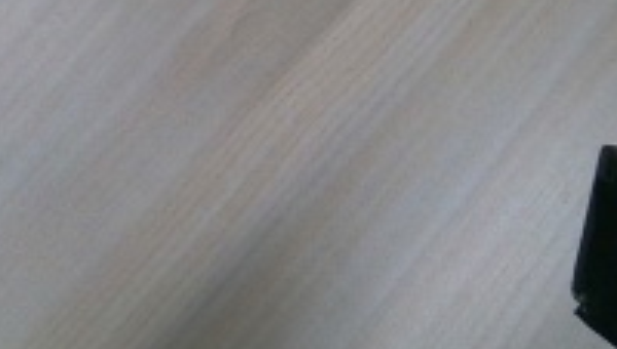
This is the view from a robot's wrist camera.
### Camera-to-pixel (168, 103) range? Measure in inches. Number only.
6.7

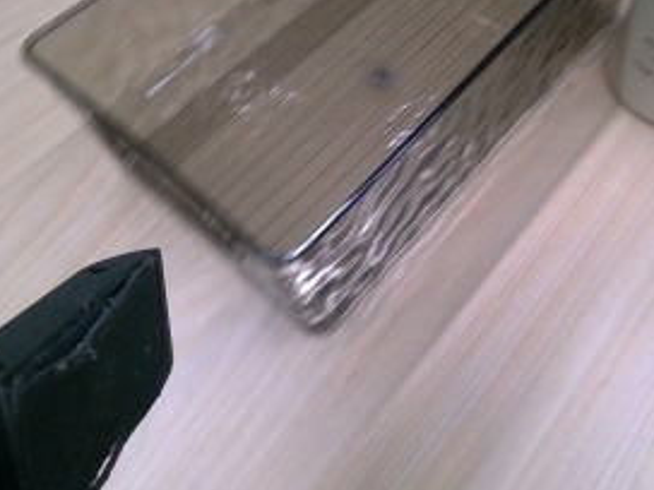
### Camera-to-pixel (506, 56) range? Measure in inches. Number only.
7.5

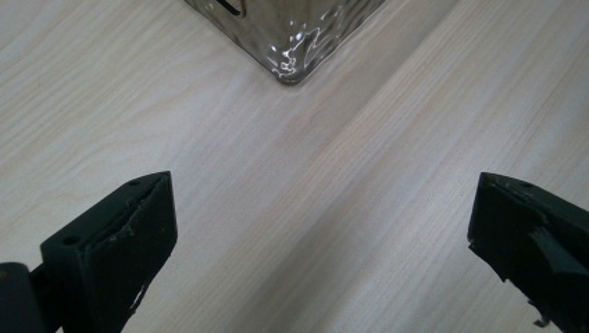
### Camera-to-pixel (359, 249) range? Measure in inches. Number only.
6.3

